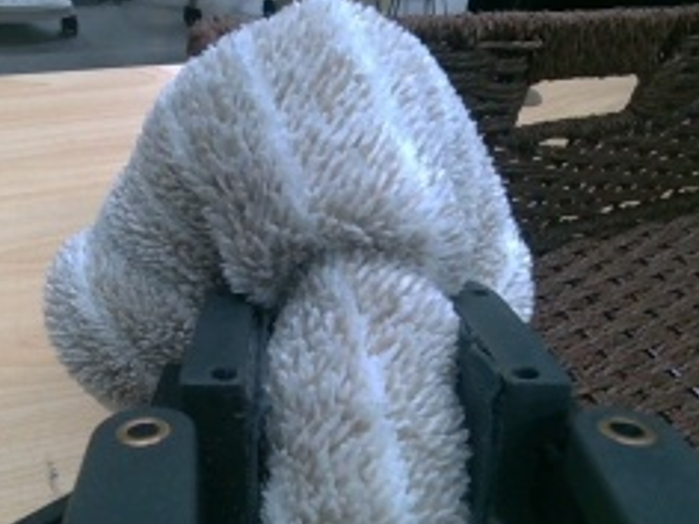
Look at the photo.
Query: How far from the camera would you say the towel at <321, 173> is? No need to be exact.
Result: 9 centimetres
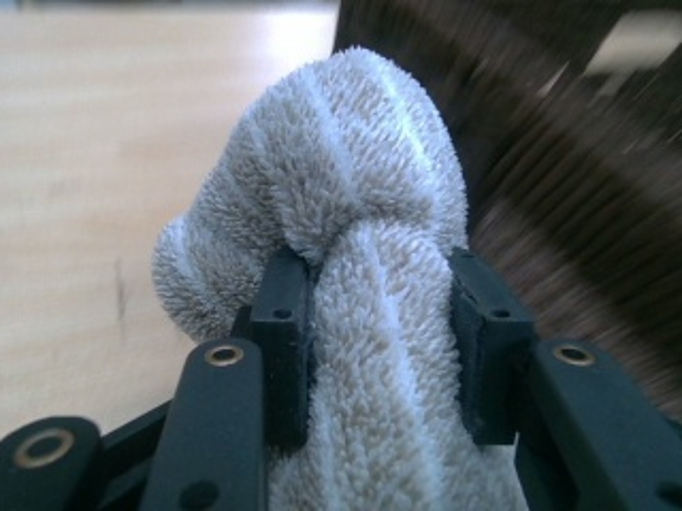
Query: How far from the camera would you say the towel at <356, 265> is? No need to be exact.
Result: 9 centimetres
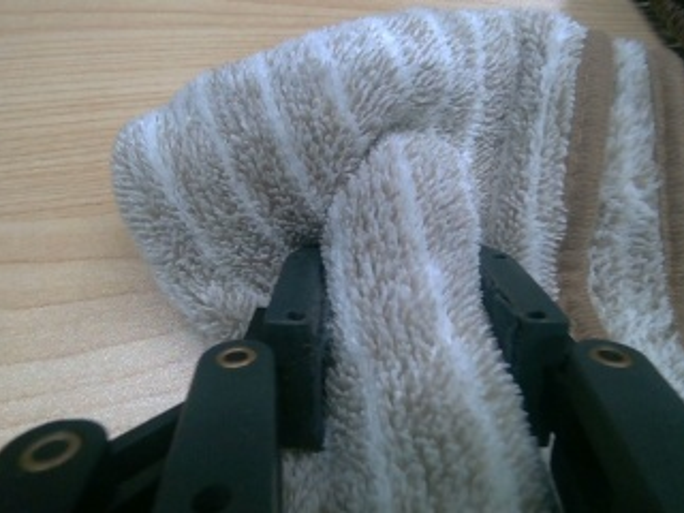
Query: How far from the camera would you say the towel at <377, 129> is? No need to be exact.
Result: 9 centimetres
